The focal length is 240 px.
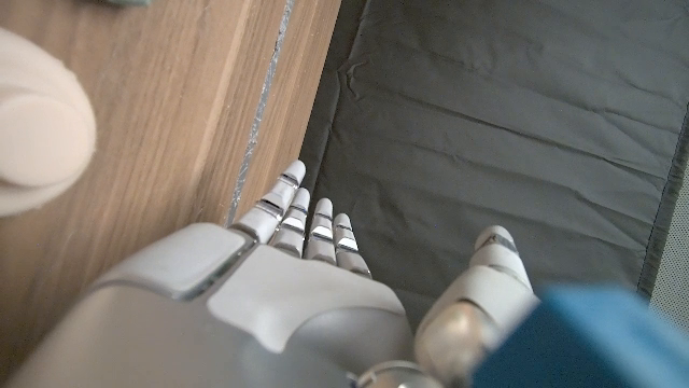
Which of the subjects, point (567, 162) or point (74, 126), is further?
point (567, 162)

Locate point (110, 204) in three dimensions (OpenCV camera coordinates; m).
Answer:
(-0.119, 0.001, 0.120)

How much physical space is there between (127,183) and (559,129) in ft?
2.460

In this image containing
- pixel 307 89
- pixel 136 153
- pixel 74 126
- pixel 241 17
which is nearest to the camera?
pixel 74 126

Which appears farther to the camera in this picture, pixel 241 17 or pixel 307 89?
pixel 307 89

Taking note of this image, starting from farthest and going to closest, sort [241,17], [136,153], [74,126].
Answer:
1. [241,17]
2. [136,153]
3. [74,126]

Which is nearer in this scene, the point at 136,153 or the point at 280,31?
the point at 136,153

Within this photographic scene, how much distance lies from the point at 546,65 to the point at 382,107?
38.7cm

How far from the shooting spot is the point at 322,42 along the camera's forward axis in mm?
452

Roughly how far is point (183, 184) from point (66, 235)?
7.1 centimetres

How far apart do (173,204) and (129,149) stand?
0.166 ft

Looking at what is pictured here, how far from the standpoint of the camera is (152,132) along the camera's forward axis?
13.3cm

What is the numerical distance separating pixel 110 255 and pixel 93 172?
0.045 m

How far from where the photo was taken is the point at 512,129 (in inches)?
21.77

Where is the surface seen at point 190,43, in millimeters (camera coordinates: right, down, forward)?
(-94, -87, 143)

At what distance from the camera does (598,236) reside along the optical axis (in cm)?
54.9

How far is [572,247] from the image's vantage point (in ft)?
1.800

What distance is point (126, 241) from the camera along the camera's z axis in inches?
5.32

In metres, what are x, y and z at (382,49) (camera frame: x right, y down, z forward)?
(0.080, -0.330, 0.560)

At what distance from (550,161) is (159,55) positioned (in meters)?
0.706

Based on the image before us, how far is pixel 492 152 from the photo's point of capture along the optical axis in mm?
553

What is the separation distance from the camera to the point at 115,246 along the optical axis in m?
0.129

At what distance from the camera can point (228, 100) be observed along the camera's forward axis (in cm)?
19.9
